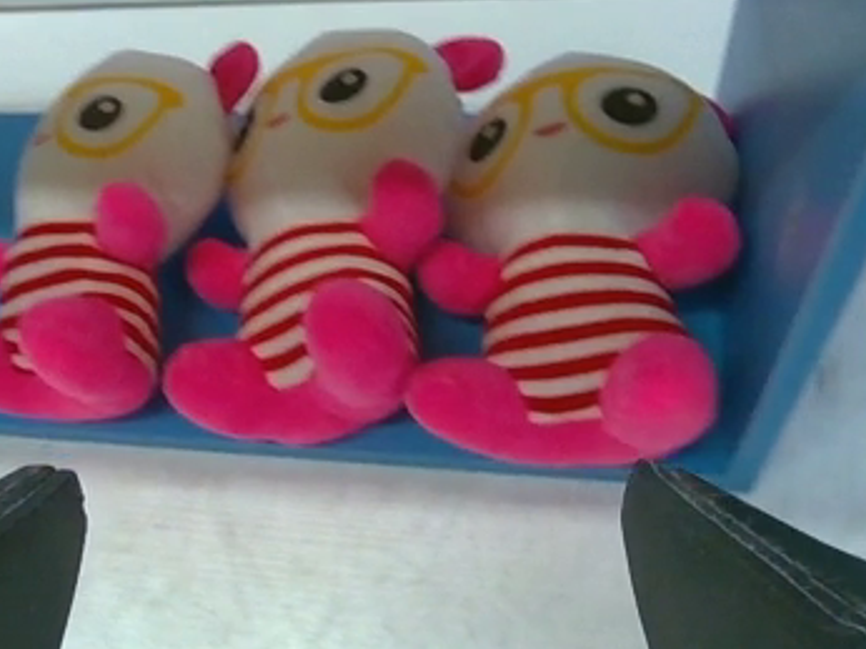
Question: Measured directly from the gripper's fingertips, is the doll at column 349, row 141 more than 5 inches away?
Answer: Yes.

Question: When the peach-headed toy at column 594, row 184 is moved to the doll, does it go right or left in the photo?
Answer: left

